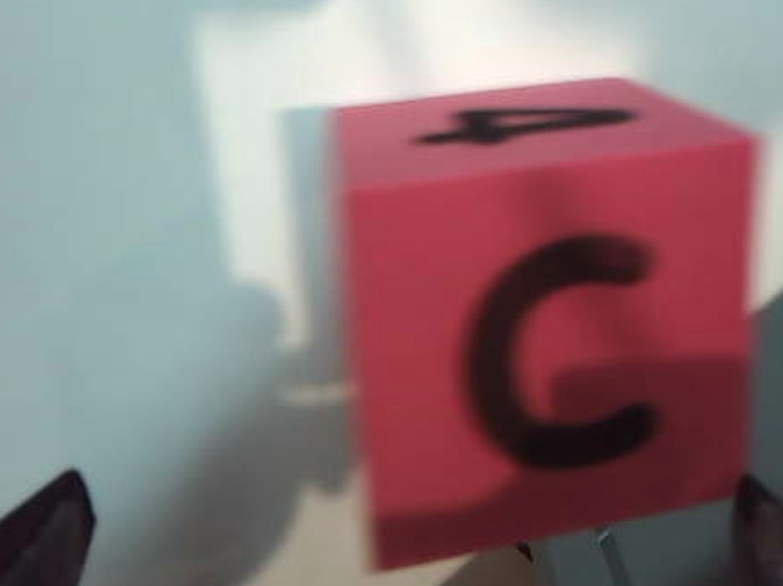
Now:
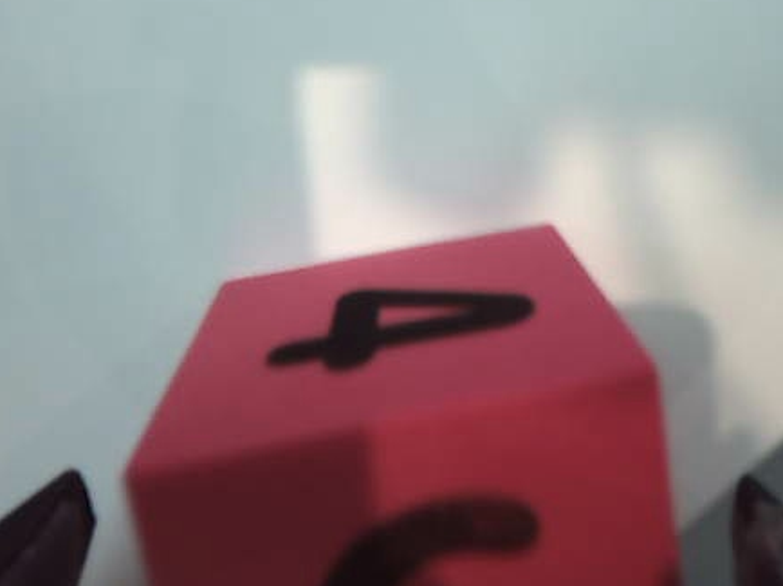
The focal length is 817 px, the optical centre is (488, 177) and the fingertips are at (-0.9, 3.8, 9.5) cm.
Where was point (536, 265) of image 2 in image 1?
[618, 99]
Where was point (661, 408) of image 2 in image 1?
[753, 172]
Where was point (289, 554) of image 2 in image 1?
[459, 267]
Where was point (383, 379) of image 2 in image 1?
[528, 147]
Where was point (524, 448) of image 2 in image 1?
[651, 194]
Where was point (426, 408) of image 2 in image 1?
[576, 159]
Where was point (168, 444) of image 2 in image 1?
[365, 179]
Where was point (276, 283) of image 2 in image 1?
[389, 108]
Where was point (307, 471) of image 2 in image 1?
[482, 199]
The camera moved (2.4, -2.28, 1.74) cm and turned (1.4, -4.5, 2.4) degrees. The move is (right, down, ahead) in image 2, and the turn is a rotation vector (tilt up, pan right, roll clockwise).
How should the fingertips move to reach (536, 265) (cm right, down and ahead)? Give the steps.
In image 1: (618, 99)
Lens distortion: small
Without the rotation = (618, 99) rotated by (-1.4, 4.5, -2.4) degrees = (681, 111)
Shift in y = 111 - 265 = -154 px
Pixels from centre = 111 - 177 = -66 px
Depth = (focal length · move down - pixels from centre · move ahead) / shift = (817 · (-2.28) - (-66) · 1.74) / (-154) = (-1862.76 - (-114.84)) / (-154) = -1747.92 / (-154) = 11.4 cm
Right of the camera = (x - centre x) · depth / focal length = (536 - 488) · 11.4 / 817 = 0.7 cm
Down from the camera = (y - centre y) · depth / focal length = (265 - 177) · 11.4 / 817 = 1.2 cm
Offset = (right, down, depth) - fingertips = (0.7, 1.2, 11.4) - (-0.9, 3.8, 9.5) = (1.6, -2.6, 1.9) cm
Is that point where the fingertips would close? no
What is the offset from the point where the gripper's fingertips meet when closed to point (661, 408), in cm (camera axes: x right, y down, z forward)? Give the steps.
In image 1: (753, 172)
Lens distortion: small
Without the rotation = (753, 172) rotated by (-1.4, 4.5, -2.4) degrees = (826, 179)
Shift in y = 179 - 408 = -229 px
Pixels from centre = 179 - 177 = 2 px
Depth = (focal length · move down - pixels from centre · move ahead) / shift = (817 · (-2.28) - 2 · 1.74) / (-229) = (-1862.76 - 3.48) / (-229) = -1866.24 / (-229) = 8.1 cm
Right of the camera = (x - centre x) · depth / focal length = (661 - 488) · 8.1 / 817 = 1.7 cm
Down from the camera = (y - centre y) · depth / focal length = (408 - 177) · 8.1 / 817 = 2.3 cm
Offset = (right, down, depth) - fingertips = (1.7, 2.3, 8.1) - (-0.9, 3.8, 9.5) = (2.6, -1.5, -1.4) cm
Is that point where the fingertips would close? no
